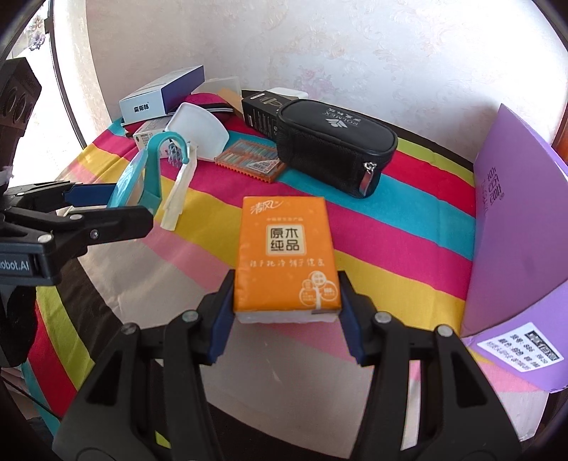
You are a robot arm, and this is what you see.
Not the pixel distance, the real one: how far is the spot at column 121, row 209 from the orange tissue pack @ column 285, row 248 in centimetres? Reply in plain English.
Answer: The orange tissue pack @ column 285, row 248 lies at a distance from the spot at column 121, row 209 of about 8.8 cm.
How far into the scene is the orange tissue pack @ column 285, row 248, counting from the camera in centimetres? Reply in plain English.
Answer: Seen from the camera, the orange tissue pack @ column 285, row 248 lies at a depth of 10.7 cm.
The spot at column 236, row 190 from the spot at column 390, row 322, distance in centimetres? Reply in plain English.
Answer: As the crow flies, the spot at column 236, row 190 to the spot at column 390, row 322 is 15.6 cm.
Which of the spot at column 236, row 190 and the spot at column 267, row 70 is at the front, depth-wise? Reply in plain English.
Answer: Of the spot at column 236, row 190 and the spot at column 267, row 70, the one in front from the camera's view is the spot at column 236, row 190.
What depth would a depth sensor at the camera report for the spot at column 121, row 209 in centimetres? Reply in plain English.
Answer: The depth of the spot at column 121, row 209 is 8.8 cm.
